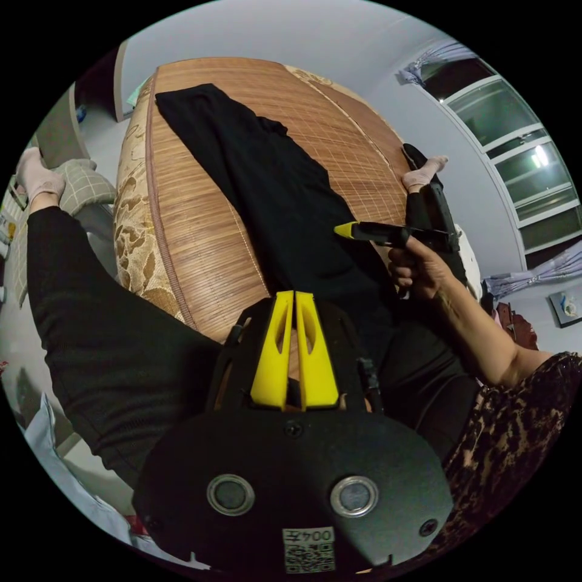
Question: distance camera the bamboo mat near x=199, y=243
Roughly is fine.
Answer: roughly 25 cm

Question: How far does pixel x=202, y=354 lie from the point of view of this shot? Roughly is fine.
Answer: roughly 22 cm

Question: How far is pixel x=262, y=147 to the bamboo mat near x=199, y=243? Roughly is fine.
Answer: roughly 28 cm

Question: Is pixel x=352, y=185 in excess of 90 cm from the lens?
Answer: no

